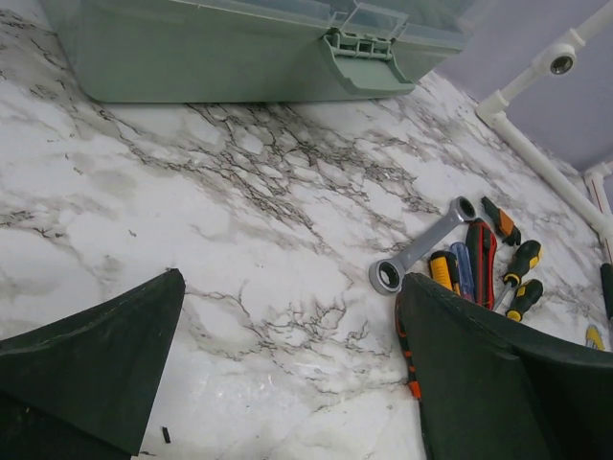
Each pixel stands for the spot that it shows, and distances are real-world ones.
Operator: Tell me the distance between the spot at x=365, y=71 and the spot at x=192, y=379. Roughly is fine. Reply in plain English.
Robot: The real-world distance between the spot at x=365, y=71 and the spot at x=192, y=379 is approximately 11 inches.
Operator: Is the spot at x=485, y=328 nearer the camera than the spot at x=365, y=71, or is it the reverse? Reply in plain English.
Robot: When the spot at x=485, y=328 and the spot at x=365, y=71 are compared by distance to the camera, the closer is the spot at x=485, y=328.
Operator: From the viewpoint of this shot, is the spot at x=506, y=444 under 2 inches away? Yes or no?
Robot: No.
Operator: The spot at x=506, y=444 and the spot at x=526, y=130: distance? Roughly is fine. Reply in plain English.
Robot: The distance of the spot at x=506, y=444 from the spot at x=526, y=130 is about 34 inches.
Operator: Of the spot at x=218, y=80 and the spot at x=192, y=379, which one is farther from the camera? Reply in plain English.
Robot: Ranking the spot at x=192, y=379 and the spot at x=218, y=80 by depth, the farther comes out as the spot at x=218, y=80.
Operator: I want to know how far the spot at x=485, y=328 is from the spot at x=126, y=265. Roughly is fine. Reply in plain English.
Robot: The real-world distance between the spot at x=485, y=328 and the spot at x=126, y=265 is approximately 8 inches.
